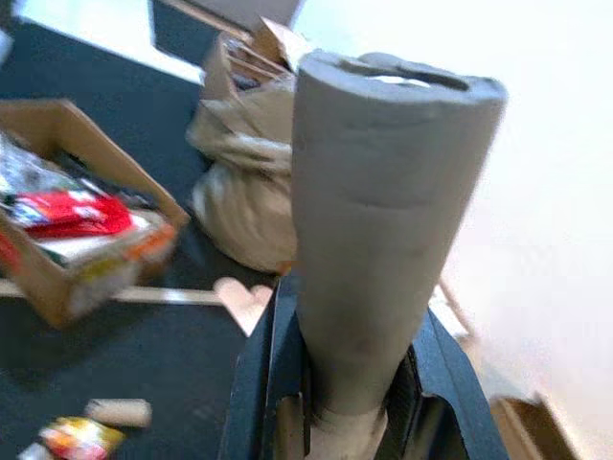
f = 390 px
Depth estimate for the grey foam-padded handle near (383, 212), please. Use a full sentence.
The z-distance from the camera to the grey foam-padded handle near (383, 212) is 2.5 inches.
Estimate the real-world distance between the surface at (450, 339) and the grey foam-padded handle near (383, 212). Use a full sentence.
From the surface at (450, 339) to the grey foam-padded handle near (383, 212) it is 1.2 inches.
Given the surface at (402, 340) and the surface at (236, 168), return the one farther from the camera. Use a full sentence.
When the surface at (402, 340) and the surface at (236, 168) are compared by camera distance, the farther is the surface at (236, 168).
